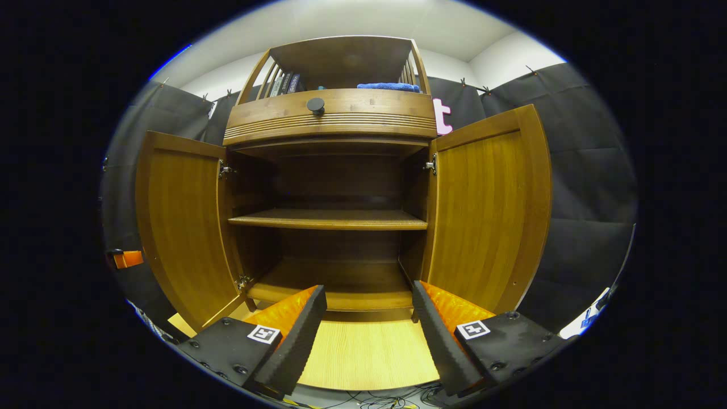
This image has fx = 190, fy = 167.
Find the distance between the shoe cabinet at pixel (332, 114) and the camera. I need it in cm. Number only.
36.9

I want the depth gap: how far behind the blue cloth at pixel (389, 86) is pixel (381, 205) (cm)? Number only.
33.4

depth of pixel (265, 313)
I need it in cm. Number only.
8.9

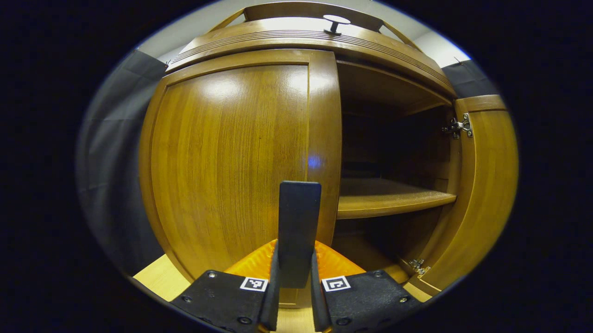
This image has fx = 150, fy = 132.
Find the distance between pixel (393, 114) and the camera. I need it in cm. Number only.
35.1

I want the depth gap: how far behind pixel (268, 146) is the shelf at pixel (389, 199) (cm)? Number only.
5.4

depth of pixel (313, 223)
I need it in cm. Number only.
10.5

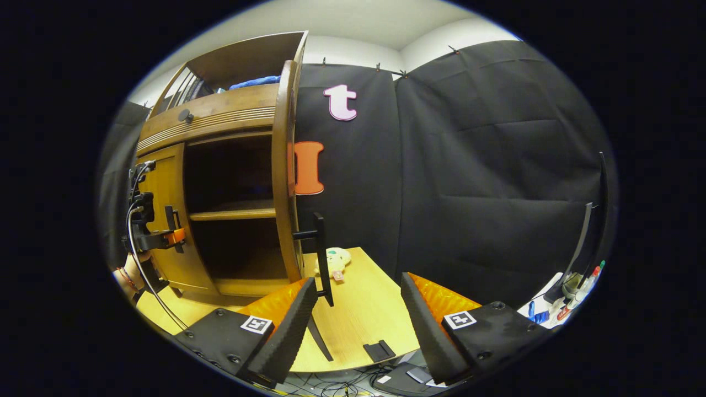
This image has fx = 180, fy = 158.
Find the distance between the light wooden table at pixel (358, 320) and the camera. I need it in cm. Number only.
43.6

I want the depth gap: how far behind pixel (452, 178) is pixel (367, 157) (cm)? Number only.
25.4

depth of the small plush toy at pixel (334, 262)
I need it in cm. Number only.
76.2

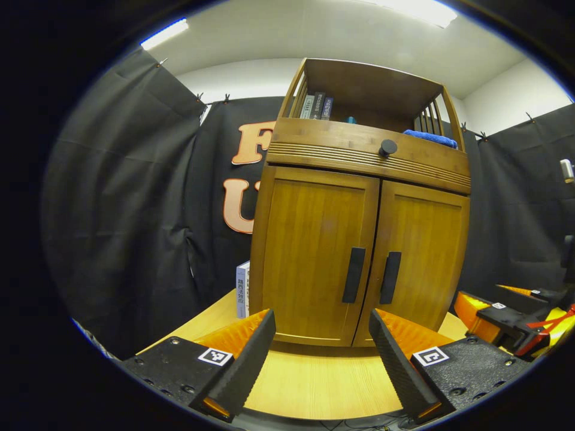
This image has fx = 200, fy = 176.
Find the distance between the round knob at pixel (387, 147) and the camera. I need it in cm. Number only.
36.4

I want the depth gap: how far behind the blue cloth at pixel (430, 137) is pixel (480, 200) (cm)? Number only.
27.9

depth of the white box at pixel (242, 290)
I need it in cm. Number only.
66.8

